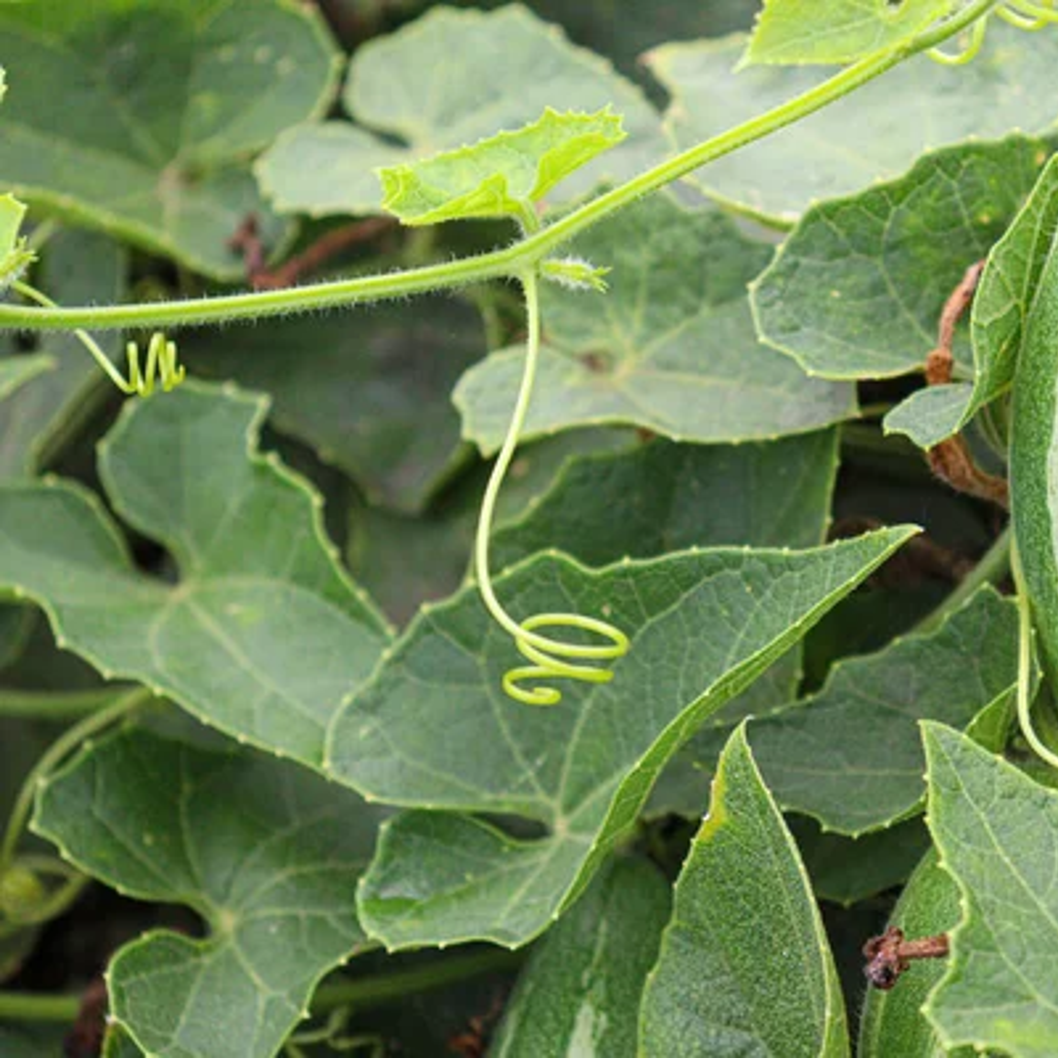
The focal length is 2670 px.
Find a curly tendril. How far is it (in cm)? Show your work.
Pixel: (527, 628)
Edges: (527, 273), (554, 702)
Apparent size = √((554 − 527)² + (702 − 273)²) = 430 px
Real size ≈ 6.0 cm
Depth = focal length × real size / apparent size = 2670 × 6.0 / 430 = 37.3 cm
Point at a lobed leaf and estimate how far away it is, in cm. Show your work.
Pixel: (567, 741)
Edges: (361, 890), (911, 530)
Apparent size = √((911 − 361)² + (890 − 530)²) = 657 px
Real size ≈ 9.4 cm
Depth = focal length × real size / apparent size = 2670 × 9.4 / 657 = 38.2 cm
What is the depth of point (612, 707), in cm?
38.4
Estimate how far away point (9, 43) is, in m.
0.49
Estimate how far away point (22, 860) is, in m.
0.45
